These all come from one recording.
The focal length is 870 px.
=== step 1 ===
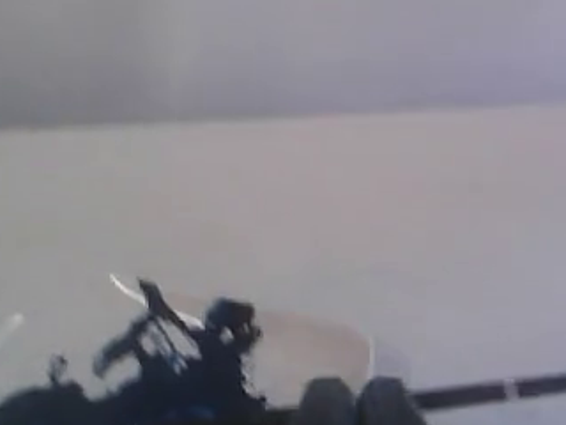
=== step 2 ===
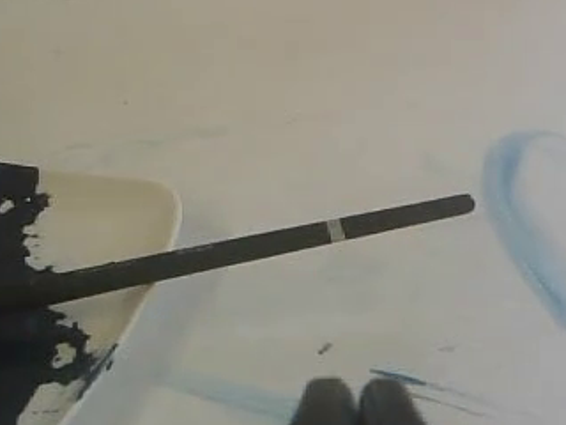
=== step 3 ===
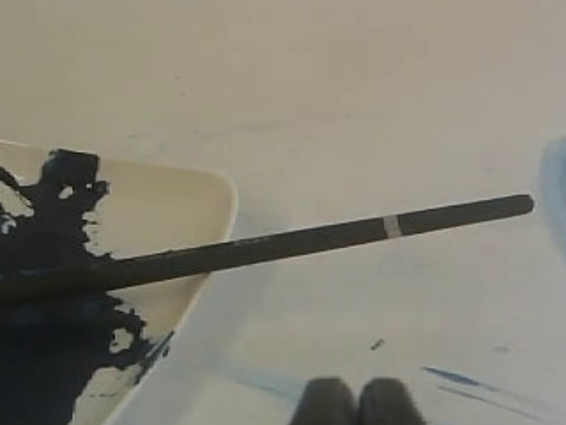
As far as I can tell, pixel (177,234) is 16.4 inches from the camera.
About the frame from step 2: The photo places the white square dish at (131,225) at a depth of 16.5 inches.
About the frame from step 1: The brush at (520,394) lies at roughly 18.4 inches from the camera.
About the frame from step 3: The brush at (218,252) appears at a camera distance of 15.5 inches.
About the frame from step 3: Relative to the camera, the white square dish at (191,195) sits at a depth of 16.8 inches.
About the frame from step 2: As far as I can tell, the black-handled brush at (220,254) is 15.8 inches from the camera.
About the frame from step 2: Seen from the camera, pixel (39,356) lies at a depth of 14.2 inches.
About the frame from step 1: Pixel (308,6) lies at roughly 30.8 inches from the camera.
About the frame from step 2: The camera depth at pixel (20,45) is 24.5 inches.
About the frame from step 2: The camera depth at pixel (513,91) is 20.7 inches.
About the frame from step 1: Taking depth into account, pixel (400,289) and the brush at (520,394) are 4.9 inches apart.
